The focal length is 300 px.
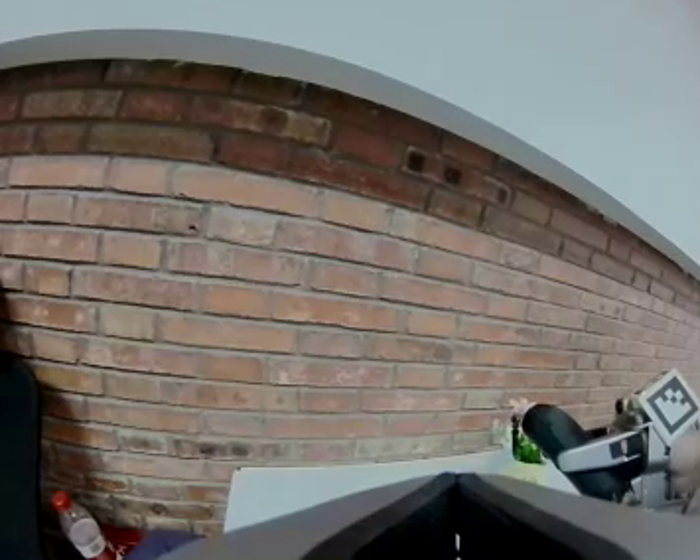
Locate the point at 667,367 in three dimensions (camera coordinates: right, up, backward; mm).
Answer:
(1357, -341, -782)

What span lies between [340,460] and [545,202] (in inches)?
29.24

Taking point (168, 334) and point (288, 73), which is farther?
point (168, 334)

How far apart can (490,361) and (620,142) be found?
56.7 centimetres

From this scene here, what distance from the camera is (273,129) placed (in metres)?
0.494

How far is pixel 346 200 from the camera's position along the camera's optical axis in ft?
1.726

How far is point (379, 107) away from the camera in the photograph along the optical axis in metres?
0.509

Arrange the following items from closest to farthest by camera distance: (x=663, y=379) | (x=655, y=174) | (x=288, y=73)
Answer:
(x=663, y=379), (x=288, y=73), (x=655, y=174)

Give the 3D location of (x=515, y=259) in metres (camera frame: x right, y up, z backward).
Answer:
(0.356, 0.056, -0.589)

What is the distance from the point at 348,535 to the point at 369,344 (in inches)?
20.04

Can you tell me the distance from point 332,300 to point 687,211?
3.207ft

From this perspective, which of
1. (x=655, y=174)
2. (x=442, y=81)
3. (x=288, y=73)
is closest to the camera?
(x=442, y=81)

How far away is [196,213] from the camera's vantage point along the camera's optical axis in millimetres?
496

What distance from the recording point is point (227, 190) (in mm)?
499

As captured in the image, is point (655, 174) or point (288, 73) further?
point (655, 174)

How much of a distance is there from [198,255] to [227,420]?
302mm

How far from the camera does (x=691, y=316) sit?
0.772 m

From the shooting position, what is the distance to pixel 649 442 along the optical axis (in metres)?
0.179

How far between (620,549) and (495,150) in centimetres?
58.6

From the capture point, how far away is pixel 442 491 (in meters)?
0.081

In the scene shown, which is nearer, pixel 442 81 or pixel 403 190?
pixel 442 81

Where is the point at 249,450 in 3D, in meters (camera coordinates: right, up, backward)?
(-0.218, -0.328, -0.554)

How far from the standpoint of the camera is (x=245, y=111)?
19.05 inches
